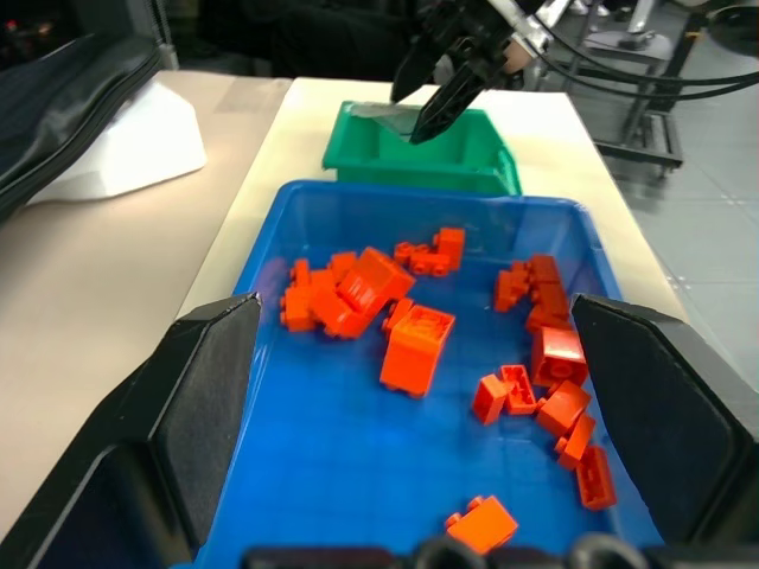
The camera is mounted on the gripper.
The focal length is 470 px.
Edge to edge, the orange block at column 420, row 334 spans 3.0 cm.
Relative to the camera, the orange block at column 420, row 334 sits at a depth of 28.0 cm.
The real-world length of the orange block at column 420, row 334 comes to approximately 5.6 cm.
